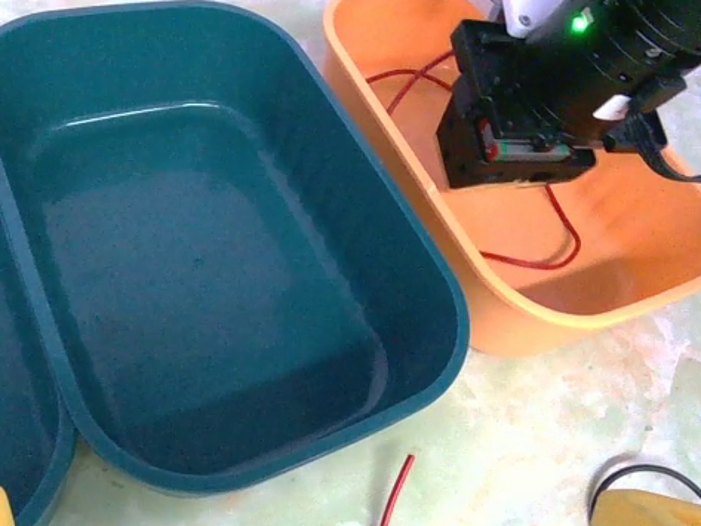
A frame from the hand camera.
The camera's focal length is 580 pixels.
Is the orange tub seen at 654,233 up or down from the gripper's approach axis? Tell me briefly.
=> Shift down.
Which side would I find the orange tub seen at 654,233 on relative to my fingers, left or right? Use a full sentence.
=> Relative to the end effector, the orange tub falls on the right.
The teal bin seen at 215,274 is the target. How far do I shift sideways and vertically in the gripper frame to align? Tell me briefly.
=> Shift 0.045 m to the left and 0.062 m down.
